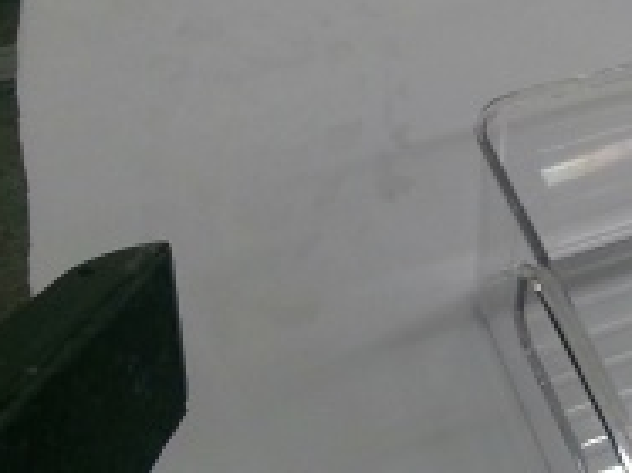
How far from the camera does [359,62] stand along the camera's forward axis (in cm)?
28.9

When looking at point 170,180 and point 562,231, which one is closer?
point 562,231

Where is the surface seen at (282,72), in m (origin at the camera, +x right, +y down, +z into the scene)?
(-0.012, -0.064, 0.292)

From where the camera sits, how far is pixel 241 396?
0.717ft

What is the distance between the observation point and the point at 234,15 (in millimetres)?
314

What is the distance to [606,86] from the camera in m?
0.172

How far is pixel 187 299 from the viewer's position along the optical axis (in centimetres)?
24.0

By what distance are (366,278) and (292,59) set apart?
0.350 feet

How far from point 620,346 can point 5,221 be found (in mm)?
980

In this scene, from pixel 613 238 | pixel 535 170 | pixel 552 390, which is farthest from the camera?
pixel 535 170

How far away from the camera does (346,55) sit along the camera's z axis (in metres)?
0.292

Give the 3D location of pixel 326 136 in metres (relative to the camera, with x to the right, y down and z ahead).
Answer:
(0.005, -0.036, 0.270)

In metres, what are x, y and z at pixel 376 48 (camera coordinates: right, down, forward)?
(0.025, -0.075, 0.292)

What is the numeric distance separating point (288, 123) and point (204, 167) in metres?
0.035

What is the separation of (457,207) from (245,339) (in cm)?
8.1

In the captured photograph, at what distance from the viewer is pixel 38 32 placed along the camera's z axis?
1.059 ft

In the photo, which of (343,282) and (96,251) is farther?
(96,251)

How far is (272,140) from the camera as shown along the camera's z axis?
0.273 m

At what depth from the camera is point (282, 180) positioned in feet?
0.857

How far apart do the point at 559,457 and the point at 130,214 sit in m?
0.161

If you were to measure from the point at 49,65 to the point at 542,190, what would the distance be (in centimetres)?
20.1

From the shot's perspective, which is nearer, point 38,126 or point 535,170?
point 535,170

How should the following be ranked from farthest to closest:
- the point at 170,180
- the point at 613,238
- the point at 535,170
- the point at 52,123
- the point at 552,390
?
the point at 52,123
the point at 170,180
the point at 535,170
the point at 613,238
the point at 552,390
